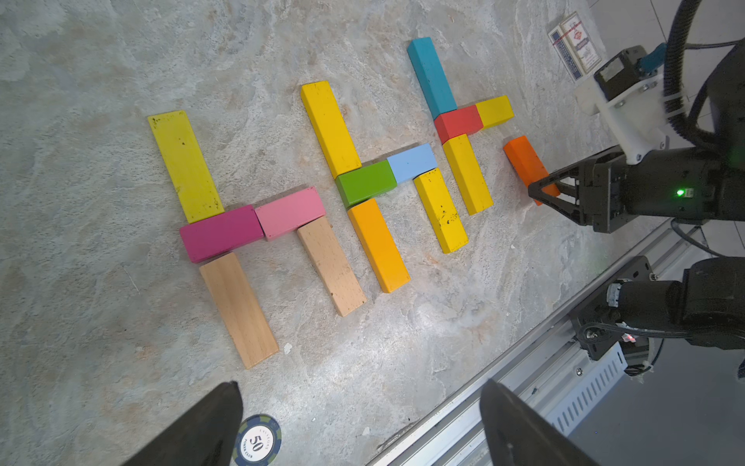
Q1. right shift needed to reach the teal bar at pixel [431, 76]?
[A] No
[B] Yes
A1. B

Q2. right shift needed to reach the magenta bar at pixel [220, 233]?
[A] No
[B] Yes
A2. A

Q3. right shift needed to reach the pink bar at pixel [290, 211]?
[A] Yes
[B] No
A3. B

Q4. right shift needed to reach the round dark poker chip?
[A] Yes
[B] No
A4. B

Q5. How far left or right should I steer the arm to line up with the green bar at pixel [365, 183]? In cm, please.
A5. 0.4 centimeters right

